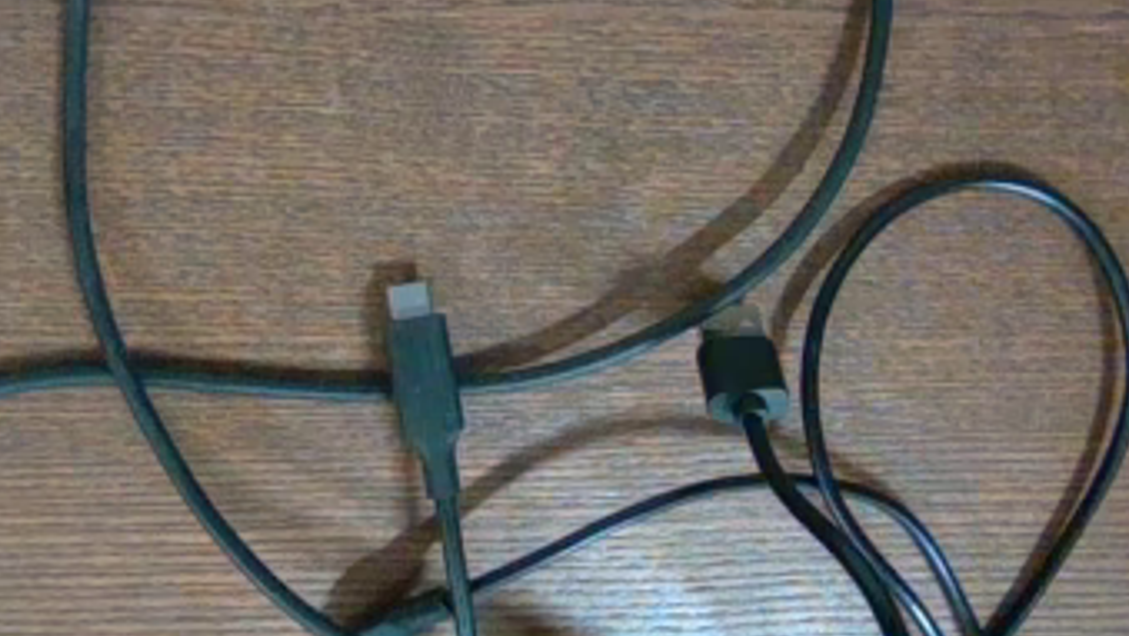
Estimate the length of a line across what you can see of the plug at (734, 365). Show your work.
Actual size: about 1.5 cm
Edge pixels: (699, 373), (777, 356)
Size in the image = sqrt((777 - 699)^2 + (373 - 356)^2) = 80 px
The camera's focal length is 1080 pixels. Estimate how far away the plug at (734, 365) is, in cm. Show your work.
Depth = focal length * actual size / size in the image = 1080 * 1.5 / 80 = 20.2 cm
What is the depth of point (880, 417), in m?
0.23
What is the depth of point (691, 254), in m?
0.22
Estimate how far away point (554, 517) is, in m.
0.23
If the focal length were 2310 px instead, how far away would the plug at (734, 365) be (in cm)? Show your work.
Depth = focal length * actual size / size in the image = 2310 * 1.5 / 80 = 43.3 cm
